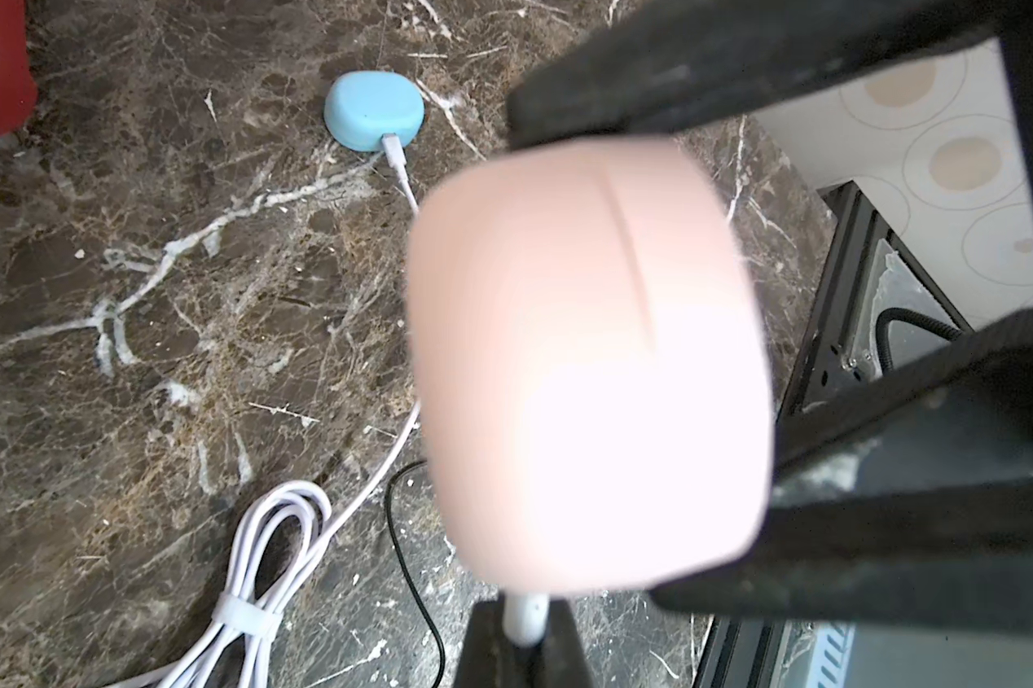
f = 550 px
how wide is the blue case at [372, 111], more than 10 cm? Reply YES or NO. NO
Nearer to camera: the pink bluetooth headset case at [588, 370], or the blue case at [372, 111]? pink bluetooth headset case
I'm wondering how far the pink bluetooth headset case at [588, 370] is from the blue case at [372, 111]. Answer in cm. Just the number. 31.9
